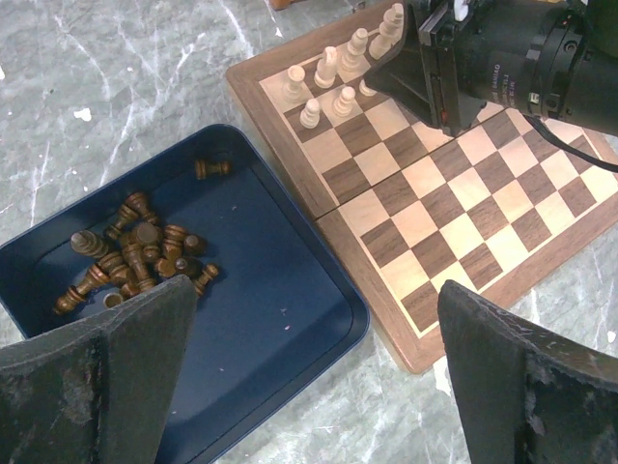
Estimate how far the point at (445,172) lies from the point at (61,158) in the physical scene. About 0.311 meters.
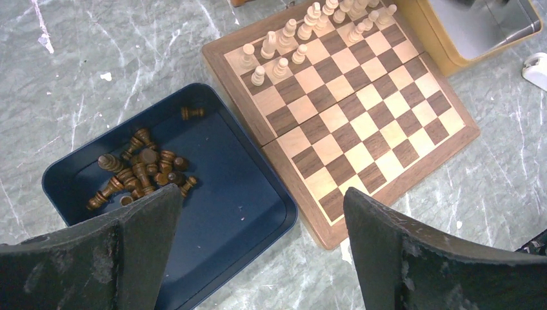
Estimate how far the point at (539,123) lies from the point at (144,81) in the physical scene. About 0.612 meters.
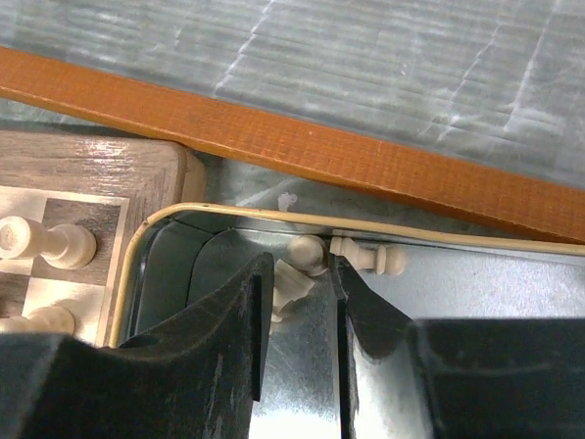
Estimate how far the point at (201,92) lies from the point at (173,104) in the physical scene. About 0.026 meters.
